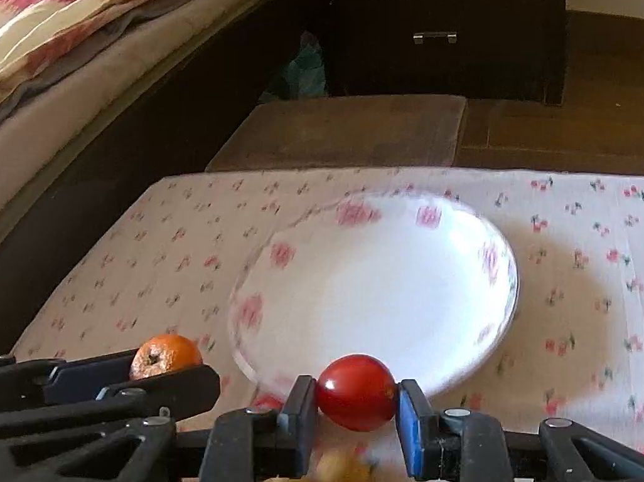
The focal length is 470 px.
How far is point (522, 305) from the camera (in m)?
0.291
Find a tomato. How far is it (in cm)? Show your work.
Location: (358, 392)
Edges: (356, 354), (356, 431)
Span in pixels = 431 − 354 = 77 px
Physical span ≈ 2.3 cm
Distance from the camera = focal length × physical span / span in pixels = 470 × 2.3 / 77 = 14.0 cm
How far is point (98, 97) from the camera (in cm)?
45.3
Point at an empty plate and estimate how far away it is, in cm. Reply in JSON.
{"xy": [469, 234], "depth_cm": 31.5}
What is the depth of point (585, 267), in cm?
30.0
